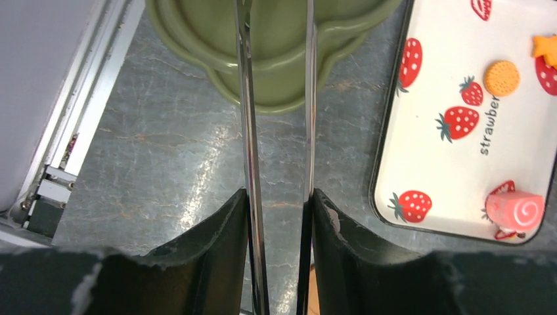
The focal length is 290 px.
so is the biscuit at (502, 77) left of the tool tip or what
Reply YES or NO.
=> NO
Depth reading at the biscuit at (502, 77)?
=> 38.8cm
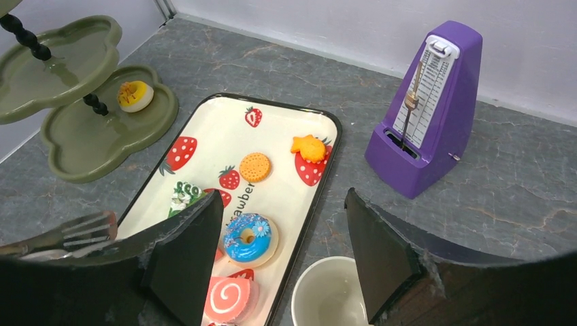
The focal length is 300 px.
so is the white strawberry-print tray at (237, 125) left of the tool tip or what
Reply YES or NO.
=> YES
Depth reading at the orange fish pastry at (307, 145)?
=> 43.5cm
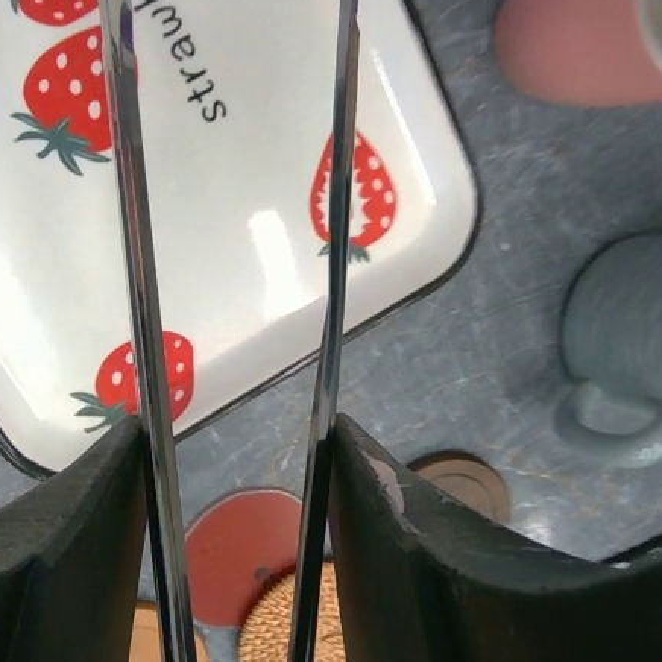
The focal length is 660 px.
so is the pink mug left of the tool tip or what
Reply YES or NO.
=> NO
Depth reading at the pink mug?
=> 25.8cm
